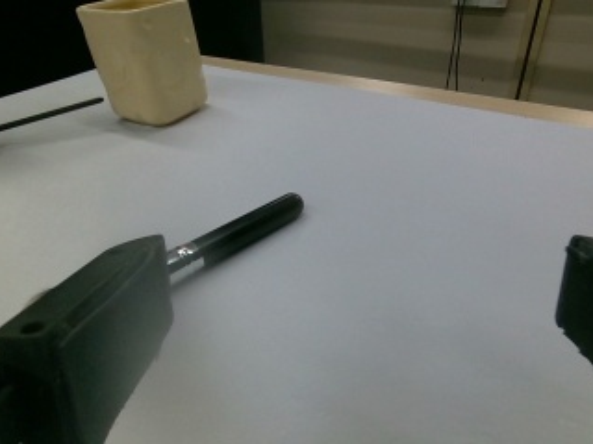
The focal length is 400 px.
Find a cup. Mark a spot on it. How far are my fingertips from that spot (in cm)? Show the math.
Where the fingertips would meet: at (359, 244), depth ~ 11.2 cm
Cup: at (141, 37), depth ~ 35.6 cm
Ahead = object depth - fingertip depth = 35.6 - 11.2 = 24.4 cm
Right of the fingertips ~ -17.4 cm
Down from the fingertips ~ -17.0 cm
Straight-line distance = sqrt(ahead**2 + right**2 + down**2) = sqrt(24.4**2 + (-17.4)**2 + (-17.0)**2) = 34.5 cm
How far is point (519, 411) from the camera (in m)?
0.16
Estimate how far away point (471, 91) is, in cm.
142.0
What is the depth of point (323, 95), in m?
0.46
